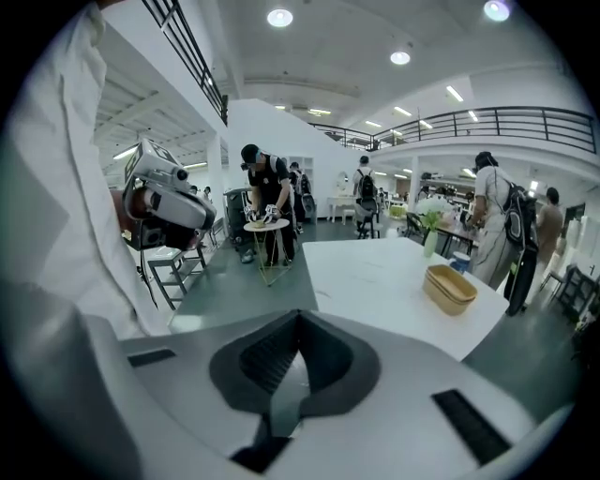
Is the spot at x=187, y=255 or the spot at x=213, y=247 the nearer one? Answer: Pretty sure it's the spot at x=187, y=255.
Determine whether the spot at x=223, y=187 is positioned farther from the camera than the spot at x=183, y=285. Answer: Yes.
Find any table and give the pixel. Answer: x=374, y=282
